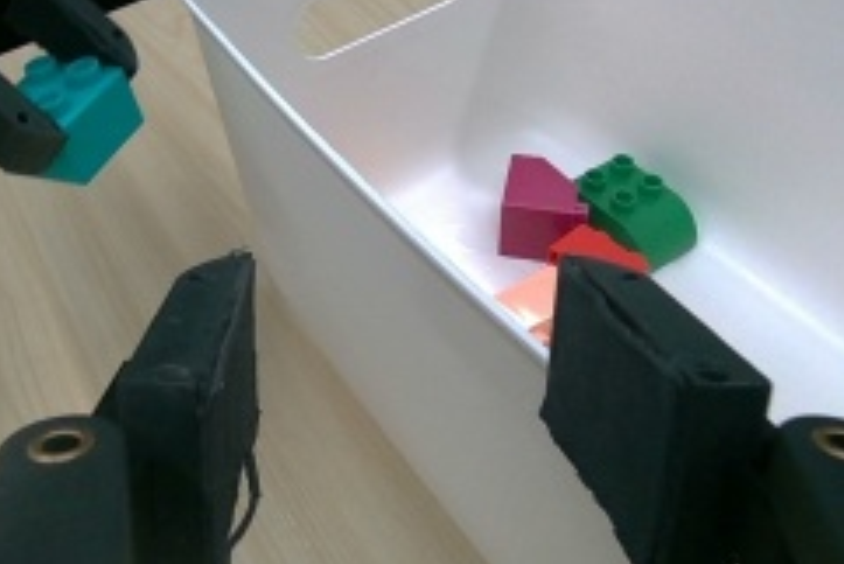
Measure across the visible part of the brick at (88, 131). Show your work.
True size ≈ 3.0 cm
Edge pixels: (70, 65), (99, 170)
Size in the image = √((99 − 70)² + (170 − 65)²) = 109 px
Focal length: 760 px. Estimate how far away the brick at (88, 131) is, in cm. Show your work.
Distance from the camera = focal length × true size / size in the image = 760 × 3.0 / 109 = 20.9 cm
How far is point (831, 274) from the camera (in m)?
0.281
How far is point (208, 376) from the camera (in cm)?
7.4
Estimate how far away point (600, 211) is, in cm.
31.3
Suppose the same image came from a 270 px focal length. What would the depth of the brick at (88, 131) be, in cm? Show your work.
Distance from the camera = focal length × true size / size in the image = 270 × 3.0 / 109 = 7.4 cm
